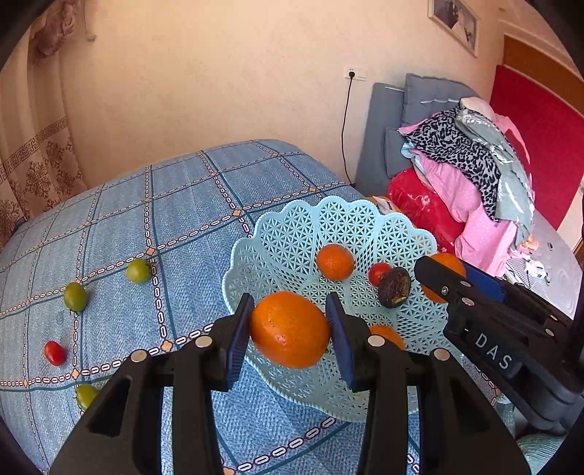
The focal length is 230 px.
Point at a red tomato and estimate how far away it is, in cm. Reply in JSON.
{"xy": [378, 273], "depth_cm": 21.4}
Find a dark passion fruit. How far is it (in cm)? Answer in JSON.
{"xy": [394, 286], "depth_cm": 19.0}
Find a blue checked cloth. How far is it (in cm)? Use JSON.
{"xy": [175, 204], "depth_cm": 31.4}
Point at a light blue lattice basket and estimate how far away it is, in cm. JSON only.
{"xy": [292, 234], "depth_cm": 23.4}
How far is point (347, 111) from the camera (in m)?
1.22
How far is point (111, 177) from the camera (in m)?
0.83
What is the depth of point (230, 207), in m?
0.30
